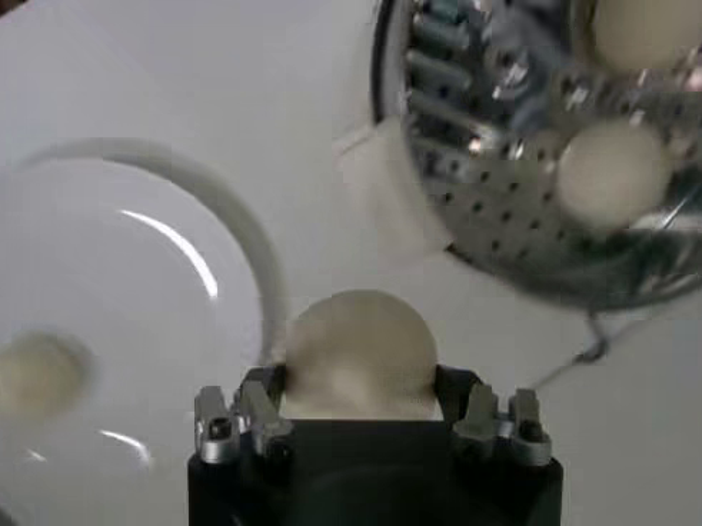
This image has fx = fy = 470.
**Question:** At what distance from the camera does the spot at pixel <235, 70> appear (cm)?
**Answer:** 43.7

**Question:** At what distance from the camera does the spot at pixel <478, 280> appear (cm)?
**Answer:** 53.3

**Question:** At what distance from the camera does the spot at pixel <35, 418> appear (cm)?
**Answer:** 47.4

